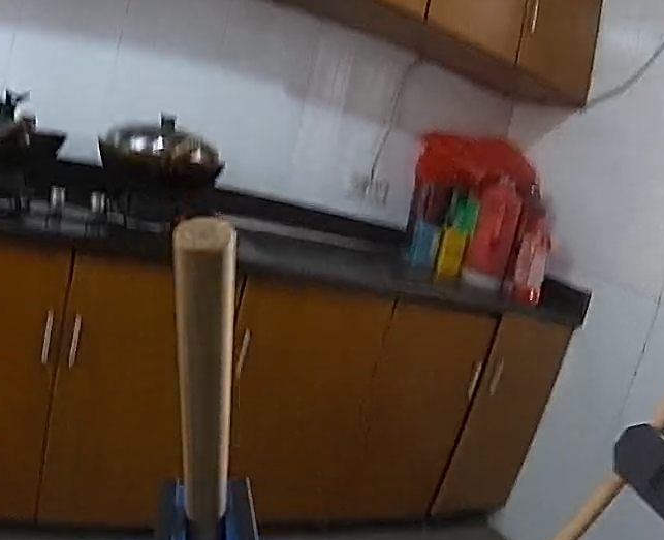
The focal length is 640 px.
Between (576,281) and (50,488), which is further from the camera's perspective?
(576,281)

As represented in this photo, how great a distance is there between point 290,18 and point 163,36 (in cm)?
39.2

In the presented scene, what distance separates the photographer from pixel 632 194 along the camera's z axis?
5.933 ft

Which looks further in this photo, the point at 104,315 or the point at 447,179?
the point at 447,179

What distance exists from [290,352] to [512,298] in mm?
762

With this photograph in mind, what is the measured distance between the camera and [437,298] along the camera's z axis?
1592 millimetres

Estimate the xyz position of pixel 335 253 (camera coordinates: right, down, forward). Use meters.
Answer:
(0.009, -0.045, 1.739)

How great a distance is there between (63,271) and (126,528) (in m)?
0.676

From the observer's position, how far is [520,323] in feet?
5.800

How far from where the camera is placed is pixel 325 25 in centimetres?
186.1

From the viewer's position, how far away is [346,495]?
1.637m

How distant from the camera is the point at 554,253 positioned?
204.4 cm

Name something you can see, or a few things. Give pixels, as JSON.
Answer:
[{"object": "thick wooden stick", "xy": [204, 373]}]

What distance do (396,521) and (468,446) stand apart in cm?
33.8

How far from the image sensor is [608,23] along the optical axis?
1.914 metres

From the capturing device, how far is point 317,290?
142.0 cm

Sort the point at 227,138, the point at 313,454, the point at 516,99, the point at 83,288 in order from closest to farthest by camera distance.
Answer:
the point at 83,288 → the point at 313,454 → the point at 227,138 → the point at 516,99

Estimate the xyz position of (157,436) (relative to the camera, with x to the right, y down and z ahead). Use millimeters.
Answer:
(-379, 364, 1322)
